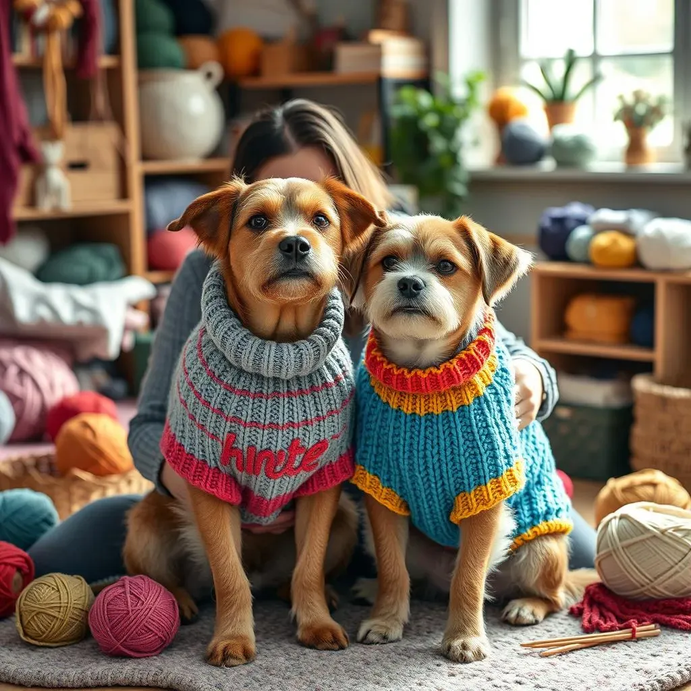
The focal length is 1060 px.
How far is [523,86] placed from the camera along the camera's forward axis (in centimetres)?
379

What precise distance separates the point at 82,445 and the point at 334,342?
1.15 metres

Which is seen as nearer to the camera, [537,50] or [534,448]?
[534,448]

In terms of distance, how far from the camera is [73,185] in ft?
12.0

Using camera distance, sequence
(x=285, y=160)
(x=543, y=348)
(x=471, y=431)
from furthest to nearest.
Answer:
(x=543, y=348)
(x=285, y=160)
(x=471, y=431)

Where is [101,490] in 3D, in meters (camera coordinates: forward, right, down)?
(2.48, -0.57, 0.34)

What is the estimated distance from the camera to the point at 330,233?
1.62 m

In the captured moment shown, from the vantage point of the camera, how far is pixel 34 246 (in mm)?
3682

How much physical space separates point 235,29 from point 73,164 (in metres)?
0.84

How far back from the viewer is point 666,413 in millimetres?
2879

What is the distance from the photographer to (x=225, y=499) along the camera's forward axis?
64.6 inches

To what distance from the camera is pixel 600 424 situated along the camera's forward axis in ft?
10.1

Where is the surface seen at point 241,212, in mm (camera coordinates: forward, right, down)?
(1618, -159, -202)

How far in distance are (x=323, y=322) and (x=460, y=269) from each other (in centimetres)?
23

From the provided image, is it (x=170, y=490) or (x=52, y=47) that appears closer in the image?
(x=170, y=490)

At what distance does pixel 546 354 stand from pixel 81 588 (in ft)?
6.23

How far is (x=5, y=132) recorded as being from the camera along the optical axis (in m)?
3.29

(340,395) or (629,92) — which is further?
(629,92)

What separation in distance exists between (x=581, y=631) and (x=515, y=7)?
2.58 metres

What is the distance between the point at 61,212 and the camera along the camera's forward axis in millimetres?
3600

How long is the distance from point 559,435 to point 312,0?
6.47 ft

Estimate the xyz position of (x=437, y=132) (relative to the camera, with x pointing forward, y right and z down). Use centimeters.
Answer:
(351, 30, -70)

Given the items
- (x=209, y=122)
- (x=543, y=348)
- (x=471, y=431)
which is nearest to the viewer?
(x=471, y=431)
